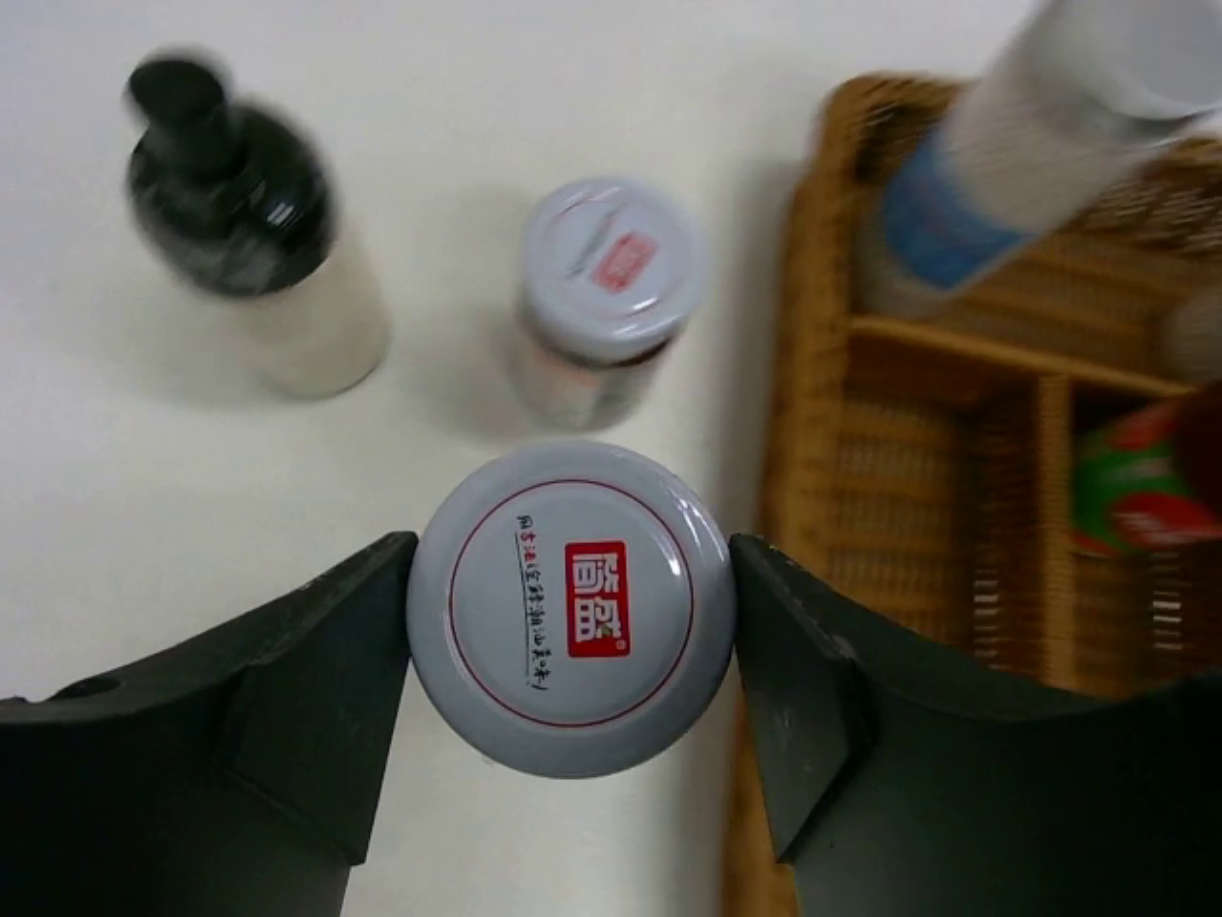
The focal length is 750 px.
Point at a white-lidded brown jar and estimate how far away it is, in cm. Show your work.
Location: (617, 266)
Edges: (521, 296), (693, 313)
Size in the image = √((693 − 521)² + (313 − 296)²) = 173 px
Actual size ≈ 5.6 cm
Distance from the camera = focal length × actual size / size in the image = 750 × 5.6 / 173 = 24.3 cm
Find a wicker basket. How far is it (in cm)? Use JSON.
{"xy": [923, 440], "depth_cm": 33.6}
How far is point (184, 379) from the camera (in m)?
0.312
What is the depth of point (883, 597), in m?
0.316
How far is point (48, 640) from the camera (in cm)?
28.1
